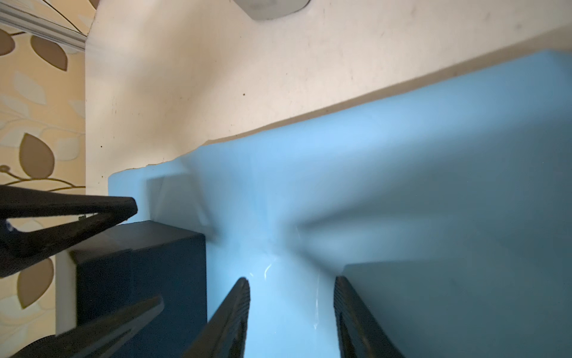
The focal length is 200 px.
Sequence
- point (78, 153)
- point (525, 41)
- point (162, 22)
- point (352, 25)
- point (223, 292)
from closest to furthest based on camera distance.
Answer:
point (525, 41), point (352, 25), point (223, 292), point (162, 22), point (78, 153)

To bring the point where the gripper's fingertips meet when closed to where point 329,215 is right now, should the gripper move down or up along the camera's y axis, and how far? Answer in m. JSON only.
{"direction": "up", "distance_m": 0.033}

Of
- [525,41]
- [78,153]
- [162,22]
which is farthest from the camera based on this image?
[78,153]

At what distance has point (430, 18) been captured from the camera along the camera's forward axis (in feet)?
0.249

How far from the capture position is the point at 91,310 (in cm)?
11.0

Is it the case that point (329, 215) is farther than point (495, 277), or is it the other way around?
point (329, 215)

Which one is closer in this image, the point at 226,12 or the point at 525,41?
the point at 525,41

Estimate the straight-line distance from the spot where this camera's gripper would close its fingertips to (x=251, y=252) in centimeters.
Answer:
4.3

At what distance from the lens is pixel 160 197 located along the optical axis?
0.708ft

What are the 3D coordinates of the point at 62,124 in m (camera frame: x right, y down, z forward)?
(-0.657, -0.136, 0.578)

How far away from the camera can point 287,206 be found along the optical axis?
111 mm

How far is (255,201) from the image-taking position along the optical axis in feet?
0.412

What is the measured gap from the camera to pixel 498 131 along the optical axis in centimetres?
6.3

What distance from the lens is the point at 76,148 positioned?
597mm

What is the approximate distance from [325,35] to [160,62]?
0.214m

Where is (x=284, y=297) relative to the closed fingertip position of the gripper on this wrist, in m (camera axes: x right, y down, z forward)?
(-0.003, 0.014, 0.020)

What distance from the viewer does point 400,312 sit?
79 millimetres

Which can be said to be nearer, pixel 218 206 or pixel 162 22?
pixel 218 206

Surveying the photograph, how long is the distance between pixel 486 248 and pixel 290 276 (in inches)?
3.32

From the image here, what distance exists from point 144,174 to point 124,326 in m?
0.181

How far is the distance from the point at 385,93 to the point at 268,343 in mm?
145

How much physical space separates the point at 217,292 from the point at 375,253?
12.7 centimetres

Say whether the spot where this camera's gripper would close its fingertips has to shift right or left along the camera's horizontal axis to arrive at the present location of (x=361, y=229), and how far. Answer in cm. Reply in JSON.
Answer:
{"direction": "right", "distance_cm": 3.1}

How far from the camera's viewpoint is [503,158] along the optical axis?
0.063 metres

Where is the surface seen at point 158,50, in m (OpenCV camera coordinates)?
(-0.149, -0.133, 0.229)

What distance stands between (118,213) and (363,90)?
19.0 centimetres

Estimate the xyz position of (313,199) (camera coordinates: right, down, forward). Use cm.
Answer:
(1.2, 1.1, 10.1)
